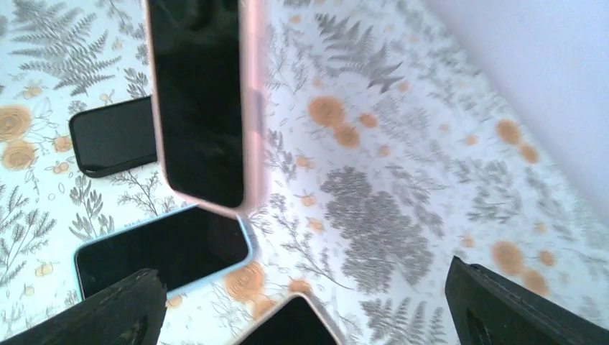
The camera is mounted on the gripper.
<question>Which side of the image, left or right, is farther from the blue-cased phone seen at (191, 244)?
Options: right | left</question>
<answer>right</answer>
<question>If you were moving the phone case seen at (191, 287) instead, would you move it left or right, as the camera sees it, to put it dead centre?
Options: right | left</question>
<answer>right</answer>
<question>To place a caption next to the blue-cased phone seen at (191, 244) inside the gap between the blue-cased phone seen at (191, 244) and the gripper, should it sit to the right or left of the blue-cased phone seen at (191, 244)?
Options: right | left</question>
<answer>right</answer>
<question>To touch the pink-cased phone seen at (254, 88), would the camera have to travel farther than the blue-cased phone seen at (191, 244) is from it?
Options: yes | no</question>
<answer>no</answer>
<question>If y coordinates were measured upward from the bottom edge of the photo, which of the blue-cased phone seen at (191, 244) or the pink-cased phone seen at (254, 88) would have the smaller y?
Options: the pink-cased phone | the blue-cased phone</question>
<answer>the blue-cased phone</answer>
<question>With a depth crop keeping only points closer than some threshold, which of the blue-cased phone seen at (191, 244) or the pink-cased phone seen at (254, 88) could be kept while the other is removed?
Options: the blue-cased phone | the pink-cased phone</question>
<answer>the pink-cased phone</answer>
